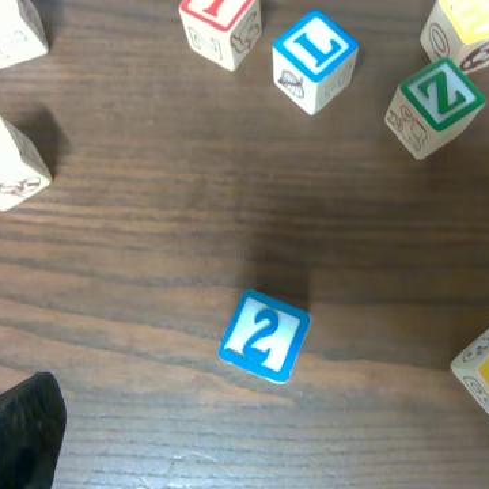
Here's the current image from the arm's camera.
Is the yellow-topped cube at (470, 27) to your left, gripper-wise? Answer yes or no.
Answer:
no
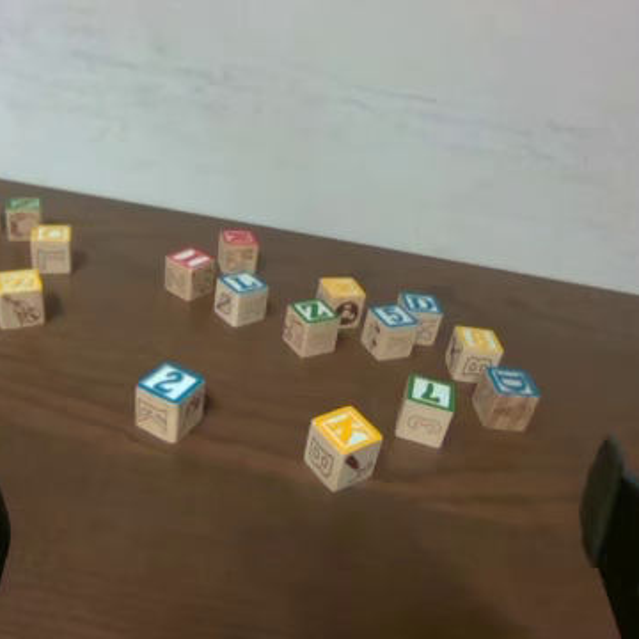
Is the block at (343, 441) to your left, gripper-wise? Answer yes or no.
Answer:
no
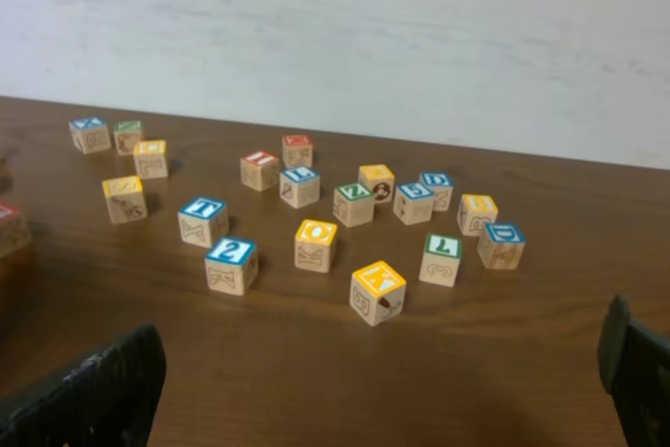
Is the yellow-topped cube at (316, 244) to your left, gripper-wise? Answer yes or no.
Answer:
yes
